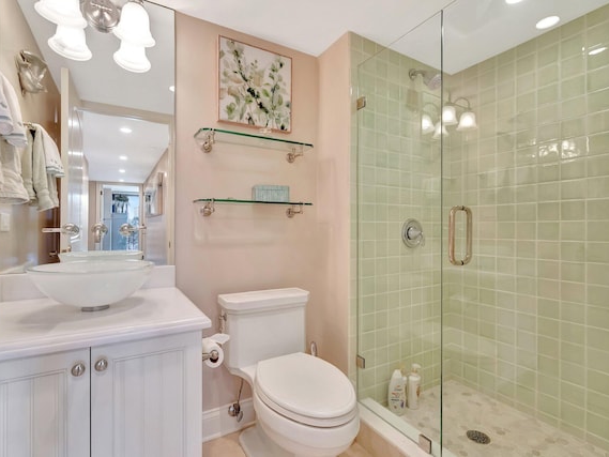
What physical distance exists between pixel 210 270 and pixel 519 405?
78.1 inches

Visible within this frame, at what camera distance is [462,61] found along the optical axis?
6.46ft

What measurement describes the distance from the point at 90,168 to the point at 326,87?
56.0 inches

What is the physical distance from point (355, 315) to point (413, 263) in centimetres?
51

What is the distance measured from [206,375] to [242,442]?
0.39 meters

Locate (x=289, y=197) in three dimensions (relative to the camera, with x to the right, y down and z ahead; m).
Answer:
(-0.10, -0.19, 1.85)

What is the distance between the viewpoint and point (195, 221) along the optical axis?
1.57m

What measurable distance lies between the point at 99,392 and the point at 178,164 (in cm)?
106

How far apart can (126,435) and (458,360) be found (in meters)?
1.97

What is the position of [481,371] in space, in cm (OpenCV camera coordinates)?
(114, 93, 196)

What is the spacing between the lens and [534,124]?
1.78m

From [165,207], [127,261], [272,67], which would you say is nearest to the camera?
[127,261]

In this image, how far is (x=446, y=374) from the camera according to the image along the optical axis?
200 cm

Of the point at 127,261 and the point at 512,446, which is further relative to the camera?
the point at 512,446

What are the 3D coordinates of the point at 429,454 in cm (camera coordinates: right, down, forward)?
(55, 100, 133)

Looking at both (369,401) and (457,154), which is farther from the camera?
(457,154)

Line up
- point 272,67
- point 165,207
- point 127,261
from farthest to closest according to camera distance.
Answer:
point 272,67
point 165,207
point 127,261

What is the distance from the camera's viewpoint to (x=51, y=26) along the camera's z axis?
1.25m

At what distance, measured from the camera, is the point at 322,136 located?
1942 mm

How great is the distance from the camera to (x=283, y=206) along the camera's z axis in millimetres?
1842

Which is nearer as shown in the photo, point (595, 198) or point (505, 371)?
point (595, 198)

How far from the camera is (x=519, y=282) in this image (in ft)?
6.07

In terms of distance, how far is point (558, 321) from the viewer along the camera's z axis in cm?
169
